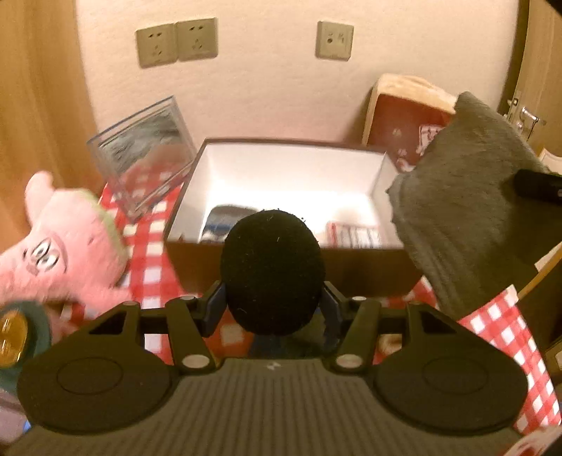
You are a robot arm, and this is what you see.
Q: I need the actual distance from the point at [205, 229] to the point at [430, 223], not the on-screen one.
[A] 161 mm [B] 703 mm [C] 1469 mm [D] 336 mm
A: D
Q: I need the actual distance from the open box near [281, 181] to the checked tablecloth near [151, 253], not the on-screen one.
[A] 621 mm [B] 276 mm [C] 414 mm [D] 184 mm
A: B
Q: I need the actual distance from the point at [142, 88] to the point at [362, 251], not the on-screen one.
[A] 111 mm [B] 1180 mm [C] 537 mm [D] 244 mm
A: C
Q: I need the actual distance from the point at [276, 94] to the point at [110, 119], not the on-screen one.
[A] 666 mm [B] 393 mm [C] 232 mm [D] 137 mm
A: B
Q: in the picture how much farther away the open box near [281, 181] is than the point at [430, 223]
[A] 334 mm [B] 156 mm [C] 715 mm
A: A
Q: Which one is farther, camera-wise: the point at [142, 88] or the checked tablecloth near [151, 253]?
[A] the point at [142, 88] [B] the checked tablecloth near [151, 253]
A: A
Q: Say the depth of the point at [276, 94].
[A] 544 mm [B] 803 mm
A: A
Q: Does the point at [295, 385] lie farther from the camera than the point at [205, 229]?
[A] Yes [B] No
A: B
